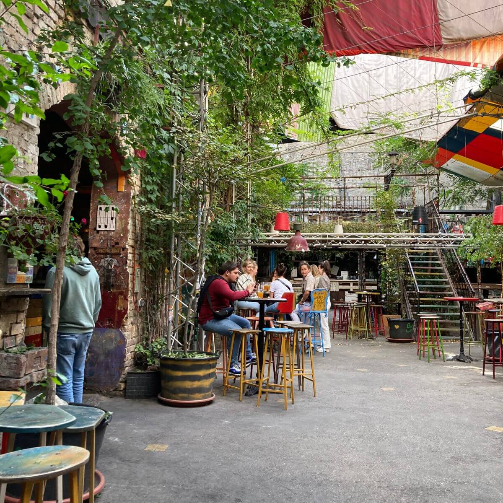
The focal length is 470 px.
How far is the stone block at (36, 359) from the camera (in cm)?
330.1
